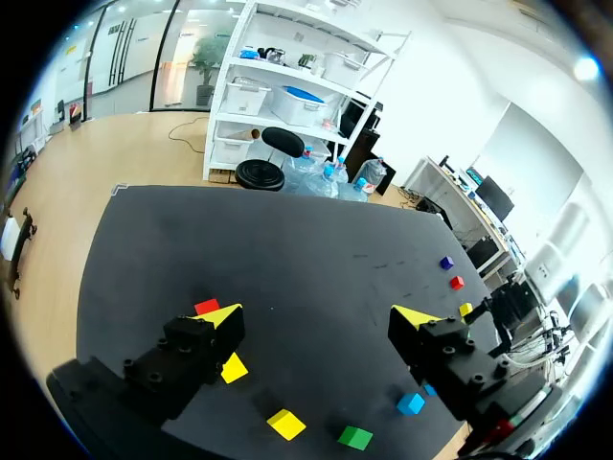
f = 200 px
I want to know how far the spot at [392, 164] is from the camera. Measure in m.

2.5 meters

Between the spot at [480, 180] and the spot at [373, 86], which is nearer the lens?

the spot at [373, 86]

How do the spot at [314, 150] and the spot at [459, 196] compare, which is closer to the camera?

the spot at [314, 150]

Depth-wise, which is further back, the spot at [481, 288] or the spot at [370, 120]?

the spot at [370, 120]

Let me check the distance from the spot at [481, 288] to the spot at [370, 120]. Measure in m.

1.8 meters

